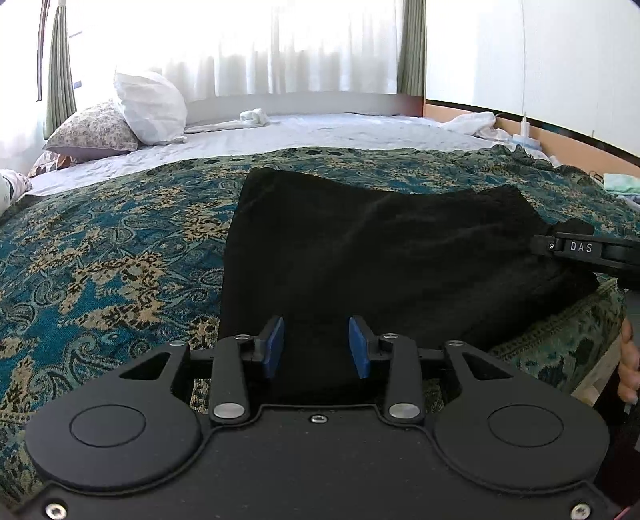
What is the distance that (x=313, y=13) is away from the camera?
1.356 m

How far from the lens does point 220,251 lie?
269 mm

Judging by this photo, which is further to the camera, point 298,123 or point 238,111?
point 238,111

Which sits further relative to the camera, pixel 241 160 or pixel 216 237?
pixel 241 160

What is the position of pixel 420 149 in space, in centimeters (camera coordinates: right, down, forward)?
(27.7, -27.6, 75.3)

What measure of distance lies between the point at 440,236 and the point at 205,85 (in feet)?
5.486

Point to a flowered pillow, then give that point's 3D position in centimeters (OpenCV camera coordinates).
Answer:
[94, 128], at (-84.1, -45.8, 81.2)

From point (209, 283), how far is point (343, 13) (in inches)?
74.55

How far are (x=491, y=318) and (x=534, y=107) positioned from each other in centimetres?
125.4

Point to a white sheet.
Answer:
(320, 132)

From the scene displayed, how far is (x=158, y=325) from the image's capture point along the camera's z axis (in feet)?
0.592

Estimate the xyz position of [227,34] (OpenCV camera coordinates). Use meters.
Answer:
(-0.518, -1.217, 1.299)

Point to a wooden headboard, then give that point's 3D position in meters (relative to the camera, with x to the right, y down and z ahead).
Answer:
[560,148], at (0.940, -0.399, 0.829)

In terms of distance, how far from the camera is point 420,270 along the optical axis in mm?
201

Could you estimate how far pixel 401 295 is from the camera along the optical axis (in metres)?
0.184

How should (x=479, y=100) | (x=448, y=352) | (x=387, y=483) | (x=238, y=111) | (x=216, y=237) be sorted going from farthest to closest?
(x=238, y=111)
(x=479, y=100)
(x=216, y=237)
(x=448, y=352)
(x=387, y=483)

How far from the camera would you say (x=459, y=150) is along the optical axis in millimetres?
737

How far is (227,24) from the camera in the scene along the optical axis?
1.267m

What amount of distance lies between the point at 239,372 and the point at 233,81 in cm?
176.3

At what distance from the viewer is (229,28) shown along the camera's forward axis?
50.52 inches
